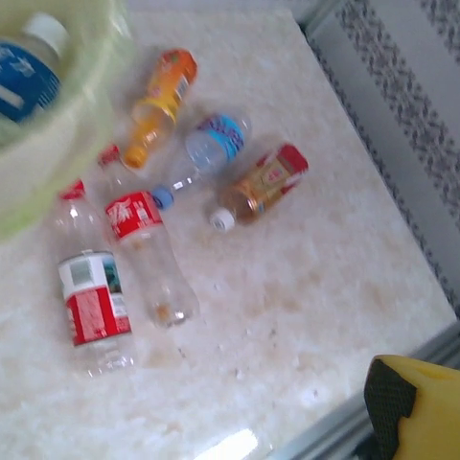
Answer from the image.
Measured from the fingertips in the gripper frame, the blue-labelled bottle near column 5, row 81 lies eleven centimetres left, five centimetres up and eighteen centimetres forward.
